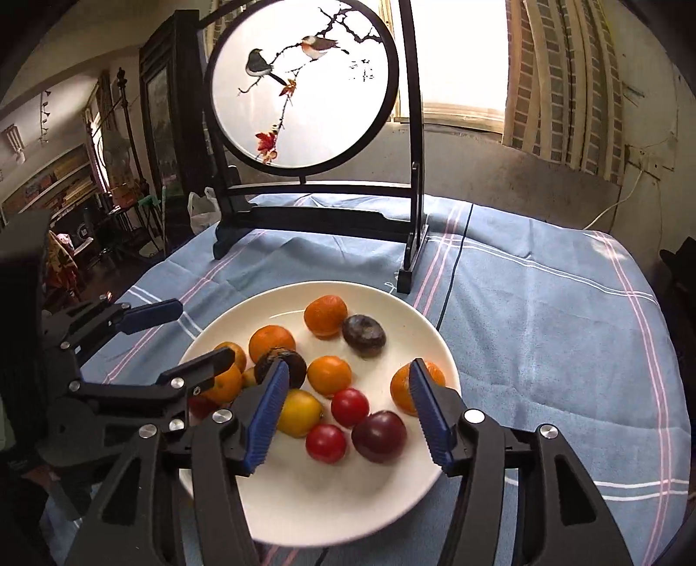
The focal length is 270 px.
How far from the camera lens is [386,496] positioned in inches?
5.57

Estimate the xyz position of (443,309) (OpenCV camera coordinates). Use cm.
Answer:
(10.9, 1.5, 29.7)

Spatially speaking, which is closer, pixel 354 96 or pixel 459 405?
pixel 459 405

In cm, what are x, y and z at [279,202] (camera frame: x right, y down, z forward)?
(-16.3, -21.8, 58.2)

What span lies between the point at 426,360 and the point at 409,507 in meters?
0.126

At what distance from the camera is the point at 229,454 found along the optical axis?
0.201 feet

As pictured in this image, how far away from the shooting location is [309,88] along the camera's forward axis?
27.0cm

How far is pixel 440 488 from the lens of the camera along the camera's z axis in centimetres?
15.2

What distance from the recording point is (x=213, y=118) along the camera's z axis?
0.317m

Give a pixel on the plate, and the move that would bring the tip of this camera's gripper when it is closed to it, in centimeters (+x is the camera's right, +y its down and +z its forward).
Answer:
[391, 304], offset (4.0, -2.8, 13.3)

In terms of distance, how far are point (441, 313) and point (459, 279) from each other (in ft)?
0.227

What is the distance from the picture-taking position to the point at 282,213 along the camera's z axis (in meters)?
0.421

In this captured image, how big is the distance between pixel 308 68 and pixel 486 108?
2.531 ft

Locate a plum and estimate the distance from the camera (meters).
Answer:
[378, 435], 0.158 meters

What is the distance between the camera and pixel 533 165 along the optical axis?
0.691 m

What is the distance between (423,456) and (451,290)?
0.701 ft

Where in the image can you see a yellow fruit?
(300, 412)

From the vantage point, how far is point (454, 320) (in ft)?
0.922

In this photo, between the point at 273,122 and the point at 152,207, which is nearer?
the point at 273,122

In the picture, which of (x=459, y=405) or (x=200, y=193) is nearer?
(x=459, y=405)
